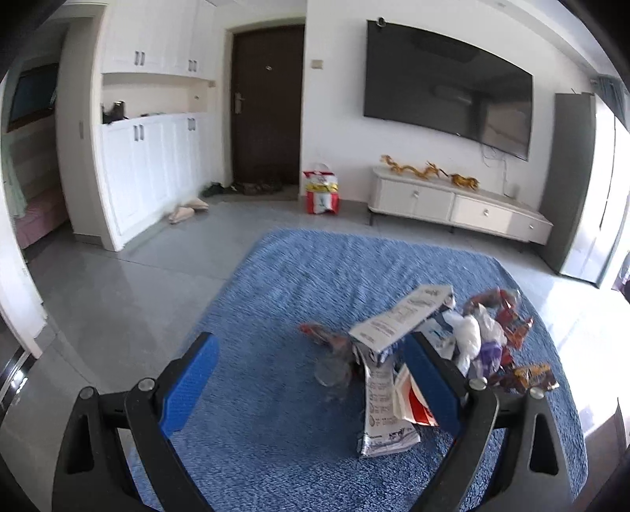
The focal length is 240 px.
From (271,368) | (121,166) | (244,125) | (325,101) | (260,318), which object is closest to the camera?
(271,368)

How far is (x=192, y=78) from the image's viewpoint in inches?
67.04

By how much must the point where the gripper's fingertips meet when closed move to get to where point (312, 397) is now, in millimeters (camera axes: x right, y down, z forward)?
(1, 111, 109)

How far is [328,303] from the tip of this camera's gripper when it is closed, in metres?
0.244

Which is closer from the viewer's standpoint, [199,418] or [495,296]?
[199,418]

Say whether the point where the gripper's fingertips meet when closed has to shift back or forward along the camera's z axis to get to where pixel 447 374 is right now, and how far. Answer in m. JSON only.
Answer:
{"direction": "back", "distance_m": 0.055}

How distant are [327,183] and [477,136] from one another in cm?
134.3

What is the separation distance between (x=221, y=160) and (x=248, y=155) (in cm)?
32.8

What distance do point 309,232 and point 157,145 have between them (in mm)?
1945

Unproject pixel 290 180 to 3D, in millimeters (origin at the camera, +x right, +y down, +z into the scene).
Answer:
(-241, -973, 2607)

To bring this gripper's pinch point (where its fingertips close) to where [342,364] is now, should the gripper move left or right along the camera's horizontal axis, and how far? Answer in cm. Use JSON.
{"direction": "right", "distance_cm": 3.5}

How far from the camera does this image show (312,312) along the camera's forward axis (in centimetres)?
35.5

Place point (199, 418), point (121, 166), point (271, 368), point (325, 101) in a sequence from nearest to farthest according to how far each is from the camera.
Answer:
point (199, 418) < point (271, 368) < point (121, 166) < point (325, 101)

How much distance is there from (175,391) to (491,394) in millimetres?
110

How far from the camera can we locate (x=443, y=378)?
0.242 feet

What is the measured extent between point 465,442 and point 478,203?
200.1 cm

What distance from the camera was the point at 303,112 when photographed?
1698 millimetres

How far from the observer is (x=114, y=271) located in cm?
124.0

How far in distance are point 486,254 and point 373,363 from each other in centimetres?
183.3

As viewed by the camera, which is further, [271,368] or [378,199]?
[378,199]

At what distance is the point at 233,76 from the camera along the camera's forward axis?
206.8 cm

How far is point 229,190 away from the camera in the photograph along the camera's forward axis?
244.7 centimetres

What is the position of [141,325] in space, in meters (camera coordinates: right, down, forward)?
(-0.797, 0.276, 0.908)

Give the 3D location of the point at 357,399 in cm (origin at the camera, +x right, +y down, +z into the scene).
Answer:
(5.1, 14.8, 23.5)

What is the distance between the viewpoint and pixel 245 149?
8.345ft

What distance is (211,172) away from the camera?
8.162ft
